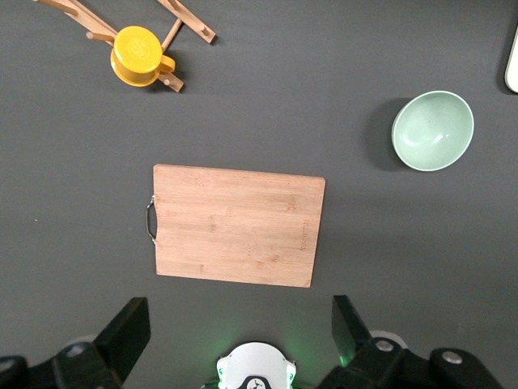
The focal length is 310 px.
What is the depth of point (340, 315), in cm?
13.2
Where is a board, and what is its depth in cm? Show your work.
Pixel: (237, 225)
Edges: (156, 219), (318, 233)
Span in the image = √((318 - 156)² + (233 - 219)²) = 163 px
Actual span ≈ 33.0 cm
Distance = focal length · actual span / span in the image = 310 · 33.0 / 163 = 62.8 cm
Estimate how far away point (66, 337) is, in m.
0.74
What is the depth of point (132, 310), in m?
0.13
